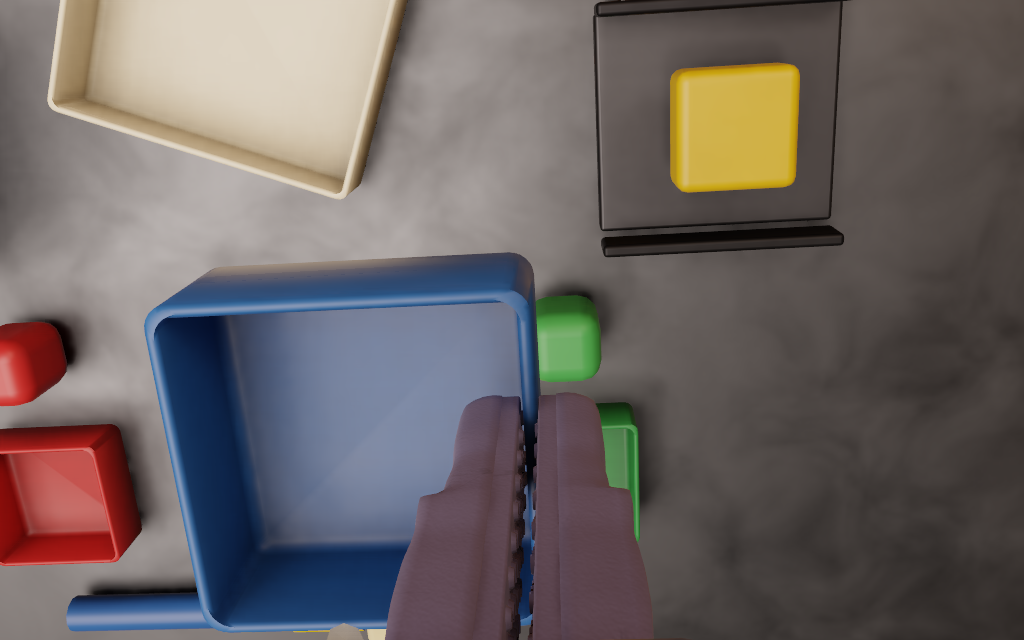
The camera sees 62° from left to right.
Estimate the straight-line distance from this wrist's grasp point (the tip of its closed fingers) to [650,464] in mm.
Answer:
316

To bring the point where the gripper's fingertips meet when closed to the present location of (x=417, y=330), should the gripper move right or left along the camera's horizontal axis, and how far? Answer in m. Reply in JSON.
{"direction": "left", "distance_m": 0.024}

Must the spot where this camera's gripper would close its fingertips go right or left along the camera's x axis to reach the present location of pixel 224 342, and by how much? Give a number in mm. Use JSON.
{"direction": "left", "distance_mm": 65}

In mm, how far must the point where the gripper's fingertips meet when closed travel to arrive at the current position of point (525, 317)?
28

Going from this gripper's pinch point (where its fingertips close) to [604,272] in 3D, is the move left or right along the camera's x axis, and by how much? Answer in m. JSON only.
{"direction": "right", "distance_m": 0.043}

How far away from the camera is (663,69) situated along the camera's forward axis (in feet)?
1.28

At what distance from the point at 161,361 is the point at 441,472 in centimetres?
6.5

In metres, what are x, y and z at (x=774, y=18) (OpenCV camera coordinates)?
(0.117, -0.134, 0.382)

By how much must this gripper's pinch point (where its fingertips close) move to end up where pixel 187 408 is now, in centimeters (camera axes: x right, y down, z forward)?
(-6.6, -0.5, -0.1)

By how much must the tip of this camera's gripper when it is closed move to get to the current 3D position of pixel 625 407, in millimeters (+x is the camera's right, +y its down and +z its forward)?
(55, 24, 282)

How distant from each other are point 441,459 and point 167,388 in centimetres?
6.0

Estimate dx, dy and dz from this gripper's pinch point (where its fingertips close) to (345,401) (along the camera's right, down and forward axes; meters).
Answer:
(-0.040, -0.004, 0.020)

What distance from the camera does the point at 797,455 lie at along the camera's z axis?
464 millimetres

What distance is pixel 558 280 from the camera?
1.437ft

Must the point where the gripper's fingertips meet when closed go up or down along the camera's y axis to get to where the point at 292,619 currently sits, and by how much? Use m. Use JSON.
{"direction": "down", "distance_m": 0.038}

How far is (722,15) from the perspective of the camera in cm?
38.2

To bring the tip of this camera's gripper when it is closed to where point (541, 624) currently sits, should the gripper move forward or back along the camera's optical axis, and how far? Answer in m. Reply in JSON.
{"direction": "back", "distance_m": 0.068}

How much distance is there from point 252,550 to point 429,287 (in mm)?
85

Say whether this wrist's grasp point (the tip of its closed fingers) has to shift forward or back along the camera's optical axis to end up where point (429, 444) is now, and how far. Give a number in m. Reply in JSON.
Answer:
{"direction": "forward", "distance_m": 0.022}

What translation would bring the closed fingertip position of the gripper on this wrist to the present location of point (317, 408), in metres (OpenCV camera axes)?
(-0.046, -0.003, 0.020)
